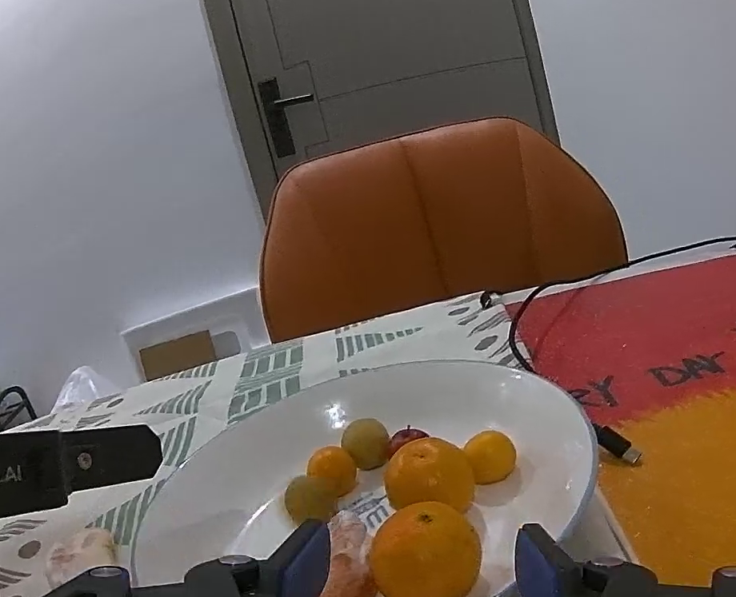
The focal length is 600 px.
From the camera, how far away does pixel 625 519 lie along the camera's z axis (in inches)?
8.94

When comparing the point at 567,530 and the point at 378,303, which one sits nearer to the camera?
the point at 567,530

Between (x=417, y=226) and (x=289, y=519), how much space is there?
0.583 m

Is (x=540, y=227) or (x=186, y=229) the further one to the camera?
(x=186, y=229)

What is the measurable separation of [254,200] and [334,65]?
45.1 centimetres

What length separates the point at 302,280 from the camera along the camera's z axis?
0.740m

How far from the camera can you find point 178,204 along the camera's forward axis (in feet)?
5.607

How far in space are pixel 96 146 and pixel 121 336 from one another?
1.974 feet

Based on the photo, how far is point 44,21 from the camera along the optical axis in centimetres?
153.0

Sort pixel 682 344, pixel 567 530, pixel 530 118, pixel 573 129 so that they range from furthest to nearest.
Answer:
1. pixel 530 118
2. pixel 573 129
3. pixel 682 344
4. pixel 567 530

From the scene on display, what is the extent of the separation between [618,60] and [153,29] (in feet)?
4.156

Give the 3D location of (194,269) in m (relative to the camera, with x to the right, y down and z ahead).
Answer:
(-0.523, -0.097, 1.760)

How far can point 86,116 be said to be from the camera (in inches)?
63.84

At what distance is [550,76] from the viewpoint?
1.591 meters

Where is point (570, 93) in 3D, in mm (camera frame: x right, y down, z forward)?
(532, -572, 1493)

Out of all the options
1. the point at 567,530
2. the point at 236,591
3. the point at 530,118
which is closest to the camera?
the point at 236,591

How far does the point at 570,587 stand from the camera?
0.086 m

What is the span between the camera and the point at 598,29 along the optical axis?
1205 mm

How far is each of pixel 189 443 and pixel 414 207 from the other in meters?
0.509

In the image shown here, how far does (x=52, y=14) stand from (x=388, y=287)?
1.546 metres

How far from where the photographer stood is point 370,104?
5.435 ft

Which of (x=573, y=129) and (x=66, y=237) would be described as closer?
(x=573, y=129)

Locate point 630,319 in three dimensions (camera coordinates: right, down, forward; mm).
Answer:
(198, 12, 423)
